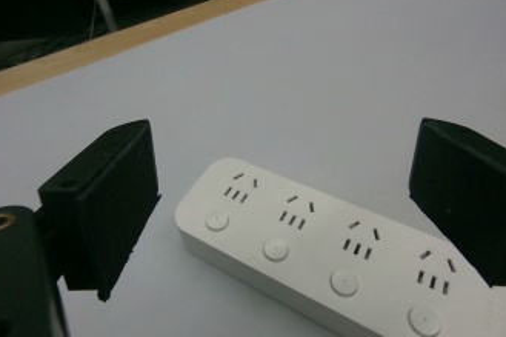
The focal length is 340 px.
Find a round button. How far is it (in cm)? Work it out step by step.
Pixel: (423, 317)
Edge pixels: (409, 320), (440, 320)
Apparent size = 440 - 409 = 31 px
Real size ~ 1.5 cm
Distance from the camera = focal length * real size / apparent size = 340 * 1.5 / 31 = 16.5 cm
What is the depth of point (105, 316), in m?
0.208
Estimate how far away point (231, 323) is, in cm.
20.1
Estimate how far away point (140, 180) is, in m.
0.091
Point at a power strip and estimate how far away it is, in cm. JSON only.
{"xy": [369, 276], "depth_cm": 18.6}
